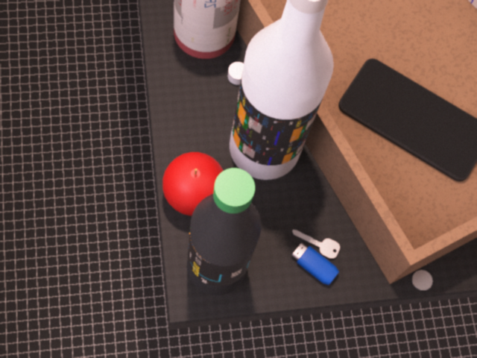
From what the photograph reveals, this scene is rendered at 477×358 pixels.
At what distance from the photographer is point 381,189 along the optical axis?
2.796ft

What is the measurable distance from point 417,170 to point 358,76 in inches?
4.79

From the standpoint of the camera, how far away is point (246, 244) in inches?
26.21

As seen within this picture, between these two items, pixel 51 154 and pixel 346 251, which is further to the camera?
pixel 51 154

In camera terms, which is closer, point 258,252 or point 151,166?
point 258,252

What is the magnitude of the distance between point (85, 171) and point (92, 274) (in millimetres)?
217

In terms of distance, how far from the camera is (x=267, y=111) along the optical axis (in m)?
0.702

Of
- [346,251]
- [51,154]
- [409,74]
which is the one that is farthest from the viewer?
[51,154]

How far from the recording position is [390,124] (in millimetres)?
871

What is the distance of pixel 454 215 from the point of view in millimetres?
849

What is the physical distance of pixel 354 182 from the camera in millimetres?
788

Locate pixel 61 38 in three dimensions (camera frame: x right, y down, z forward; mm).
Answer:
(-389, -308, 1771)

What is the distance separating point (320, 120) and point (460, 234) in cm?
17.3

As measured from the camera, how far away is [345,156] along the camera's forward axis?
2.570 ft

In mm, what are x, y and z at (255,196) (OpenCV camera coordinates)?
(17, 18, 841)

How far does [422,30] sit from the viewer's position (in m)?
0.926

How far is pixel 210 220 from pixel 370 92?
0.318 meters

